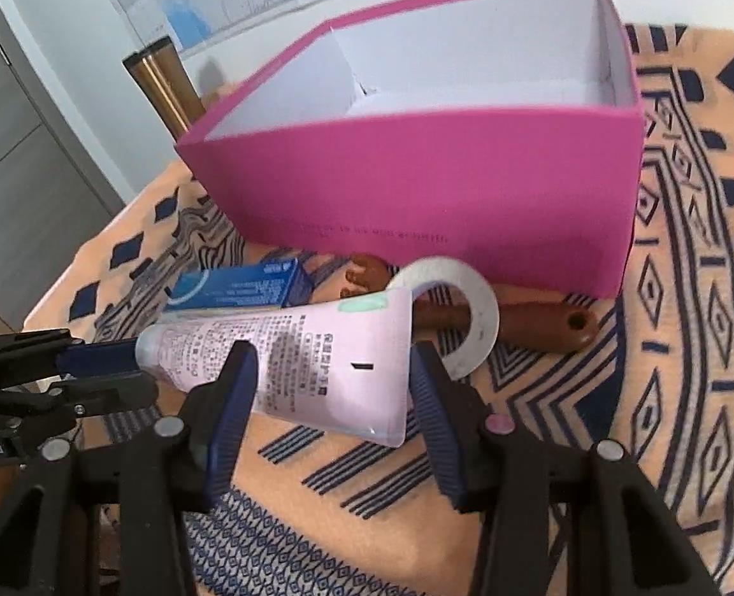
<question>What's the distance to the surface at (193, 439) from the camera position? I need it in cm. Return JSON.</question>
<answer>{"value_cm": 7.3}</answer>
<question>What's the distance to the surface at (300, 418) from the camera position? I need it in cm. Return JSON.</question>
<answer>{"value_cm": 13.2}</answer>
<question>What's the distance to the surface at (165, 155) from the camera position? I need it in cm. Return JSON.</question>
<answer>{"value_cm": 93.4}</answer>
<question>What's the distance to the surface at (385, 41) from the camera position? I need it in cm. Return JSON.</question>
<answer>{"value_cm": 34.2}</answer>
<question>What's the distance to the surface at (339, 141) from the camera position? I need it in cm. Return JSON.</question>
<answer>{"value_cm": 17.2}</answer>
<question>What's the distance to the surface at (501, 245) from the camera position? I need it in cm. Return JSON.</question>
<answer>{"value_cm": 18.3}</answer>
